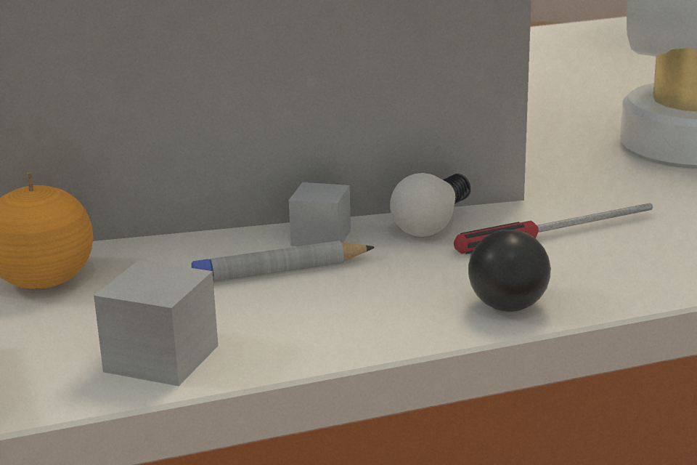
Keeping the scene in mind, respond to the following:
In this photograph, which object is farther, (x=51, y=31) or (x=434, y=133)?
(x=434, y=133)

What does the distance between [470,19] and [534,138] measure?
0.606 feet

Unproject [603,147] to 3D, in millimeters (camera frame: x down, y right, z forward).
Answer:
(-61, 183, 861)

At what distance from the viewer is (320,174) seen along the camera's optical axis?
74.0cm

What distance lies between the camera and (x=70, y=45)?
68.2cm

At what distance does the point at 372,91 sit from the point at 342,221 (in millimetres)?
81

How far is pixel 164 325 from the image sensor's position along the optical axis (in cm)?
55.9

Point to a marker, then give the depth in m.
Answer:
(280, 260), 0.675 m

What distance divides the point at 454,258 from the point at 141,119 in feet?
0.656

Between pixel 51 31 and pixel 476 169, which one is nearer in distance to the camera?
pixel 51 31

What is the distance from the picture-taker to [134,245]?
0.722 metres

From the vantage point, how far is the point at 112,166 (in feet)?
2.343

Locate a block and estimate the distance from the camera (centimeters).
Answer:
(157, 322), 56.0 centimeters

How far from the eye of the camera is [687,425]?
81.31 inches

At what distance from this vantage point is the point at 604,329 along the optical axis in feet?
2.022

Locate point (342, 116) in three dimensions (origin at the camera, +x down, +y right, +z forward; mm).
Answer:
(-70, -4, 728)

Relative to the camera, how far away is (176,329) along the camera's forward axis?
0.561m

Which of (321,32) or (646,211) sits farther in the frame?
(646,211)

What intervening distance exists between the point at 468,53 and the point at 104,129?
0.728 feet
